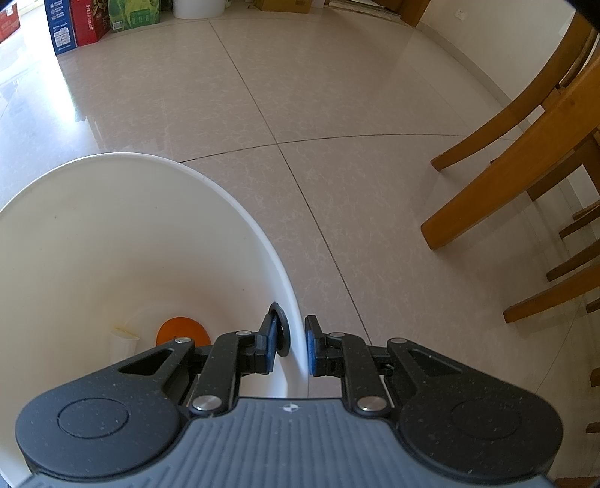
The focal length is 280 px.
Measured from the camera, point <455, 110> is 0.820 m away.
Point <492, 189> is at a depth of 0.345 m.
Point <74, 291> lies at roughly 0.174 m from the camera.
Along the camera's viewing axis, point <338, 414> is 0.056 m out.
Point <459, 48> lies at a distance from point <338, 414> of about 2.015 m.
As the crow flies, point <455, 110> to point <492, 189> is 0.725 m.
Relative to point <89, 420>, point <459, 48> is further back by 1.093 m.
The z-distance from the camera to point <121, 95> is 0.490 m.
